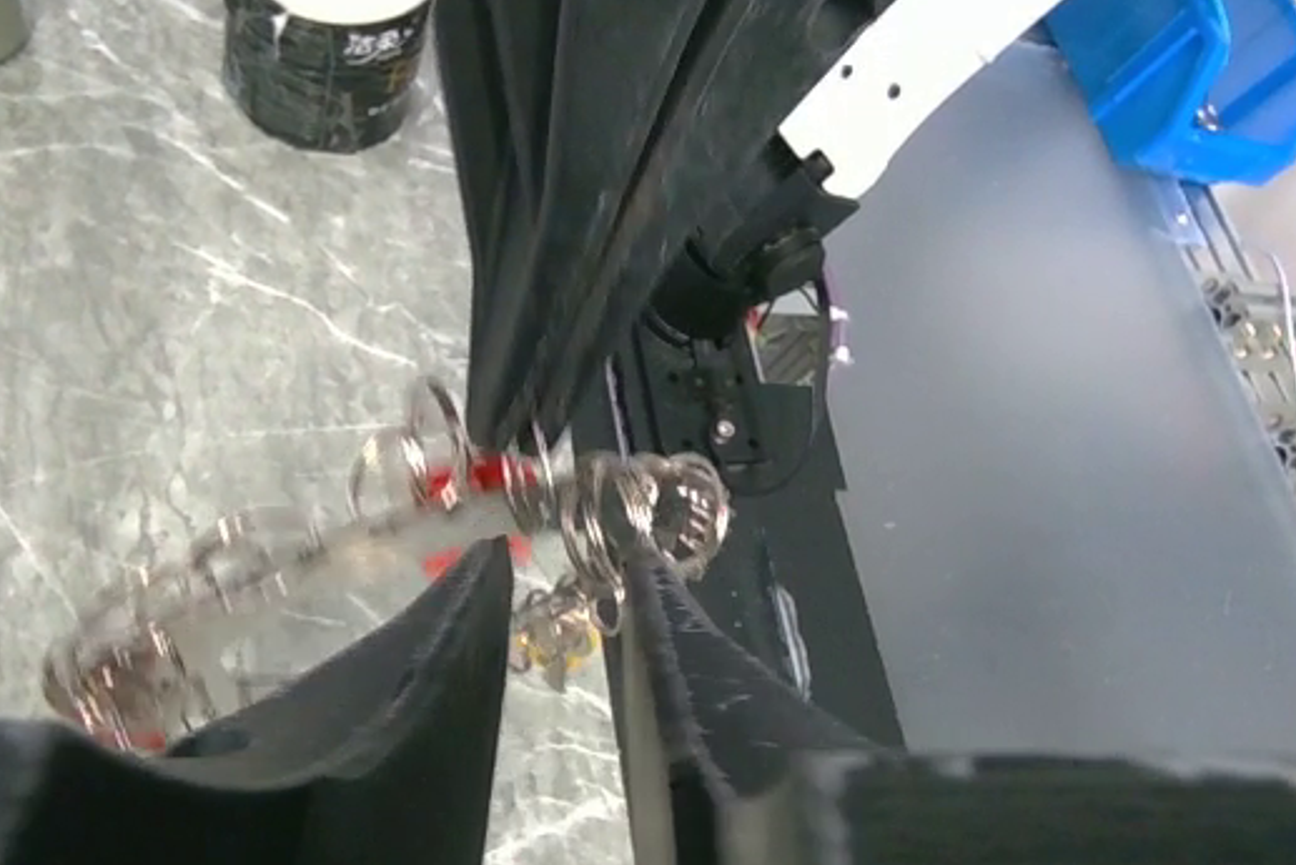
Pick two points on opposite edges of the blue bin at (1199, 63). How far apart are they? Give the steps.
Physical size ~ 18.2 cm
Opposite edges: (1098, 126), (1294, 4)
Apparent size = sqrt((1294 - 1098)**2 + (126 - 4)**2) = 231 px
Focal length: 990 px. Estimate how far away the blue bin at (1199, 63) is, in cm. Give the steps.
Depth = focal length * physical size / apparent size = 990 * 18.2 / 231 = 78.0 cm
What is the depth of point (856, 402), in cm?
58.5
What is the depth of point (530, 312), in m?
0.138
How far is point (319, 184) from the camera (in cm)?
52.8
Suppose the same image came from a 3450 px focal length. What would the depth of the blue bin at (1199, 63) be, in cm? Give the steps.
Depth = focal length * physical size / apparent size = 3450 * 18.2 / 231 = 271.8 cm
